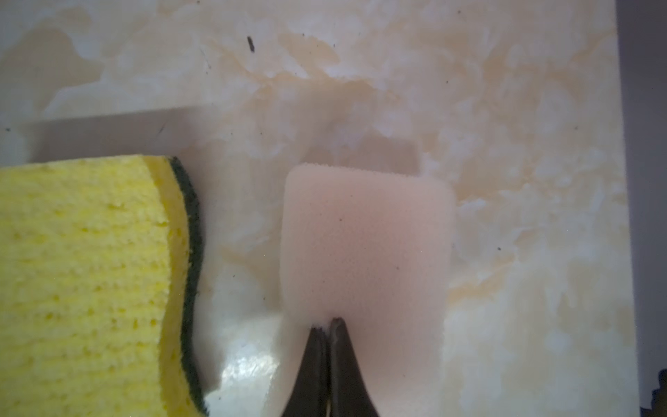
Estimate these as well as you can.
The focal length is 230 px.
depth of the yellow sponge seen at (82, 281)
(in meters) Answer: ~0.084 m
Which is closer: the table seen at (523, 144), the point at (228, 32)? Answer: The point at (228, 32)
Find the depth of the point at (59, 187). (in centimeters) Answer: ~8.1 cm
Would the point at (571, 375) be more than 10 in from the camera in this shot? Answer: No
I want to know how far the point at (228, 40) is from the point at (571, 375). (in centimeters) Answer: ~25.5 cm
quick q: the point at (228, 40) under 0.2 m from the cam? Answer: Yes
